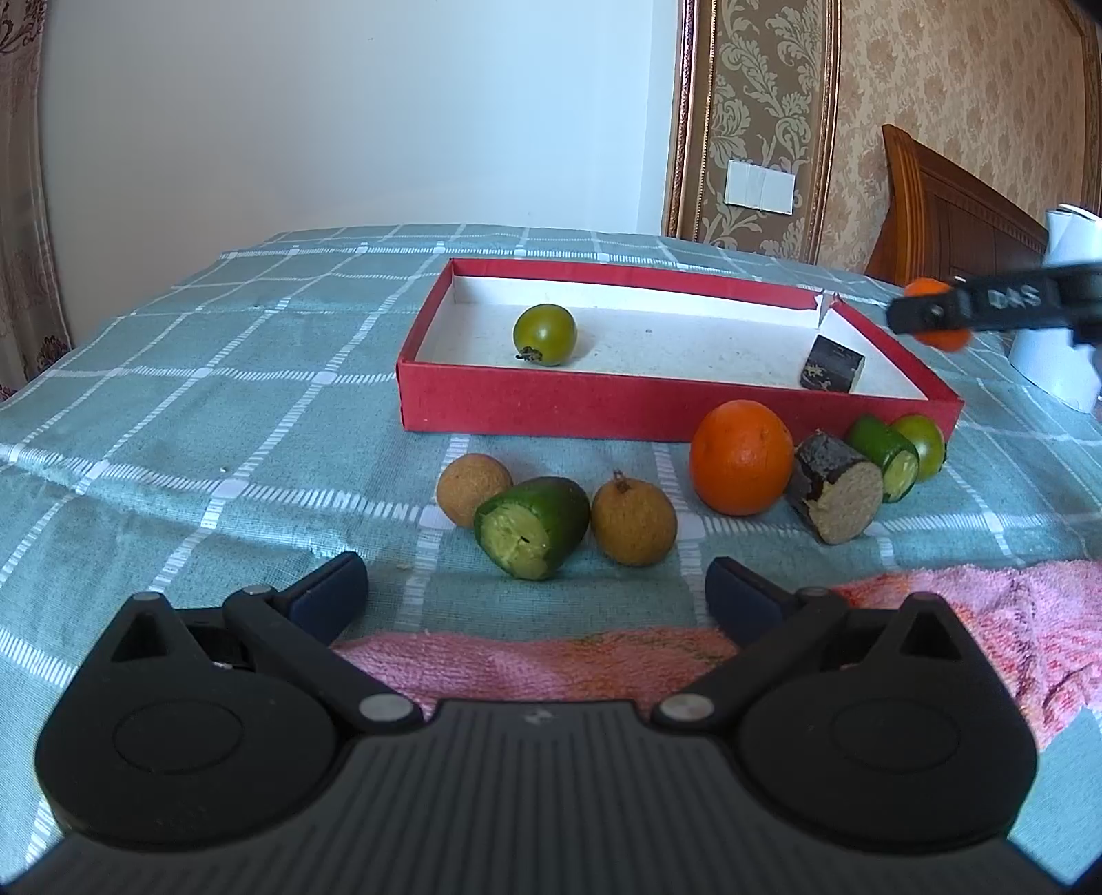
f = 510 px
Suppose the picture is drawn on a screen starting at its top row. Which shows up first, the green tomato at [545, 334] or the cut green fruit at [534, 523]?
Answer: The green tomato.
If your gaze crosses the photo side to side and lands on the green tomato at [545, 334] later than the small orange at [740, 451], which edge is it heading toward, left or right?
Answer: Left.
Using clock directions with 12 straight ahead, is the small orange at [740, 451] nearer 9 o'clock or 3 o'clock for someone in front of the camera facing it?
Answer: 9 o'clock.
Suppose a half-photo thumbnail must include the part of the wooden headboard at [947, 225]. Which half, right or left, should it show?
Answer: Right.
